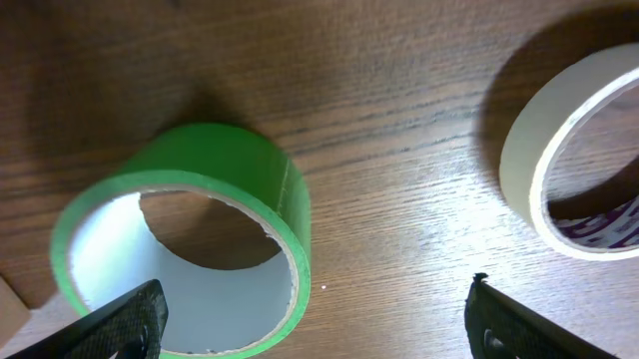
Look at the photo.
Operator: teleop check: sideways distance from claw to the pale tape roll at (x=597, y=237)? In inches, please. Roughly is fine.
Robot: right 5 inches
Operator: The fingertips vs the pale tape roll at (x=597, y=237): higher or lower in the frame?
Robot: lower
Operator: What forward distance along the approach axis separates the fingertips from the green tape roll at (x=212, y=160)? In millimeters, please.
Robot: approximately 28 millimeters
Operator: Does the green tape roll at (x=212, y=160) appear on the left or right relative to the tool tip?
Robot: left
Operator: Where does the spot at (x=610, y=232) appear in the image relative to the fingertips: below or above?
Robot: above
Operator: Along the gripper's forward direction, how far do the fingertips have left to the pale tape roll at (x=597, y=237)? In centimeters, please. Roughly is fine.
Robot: approximately 6 centimeters
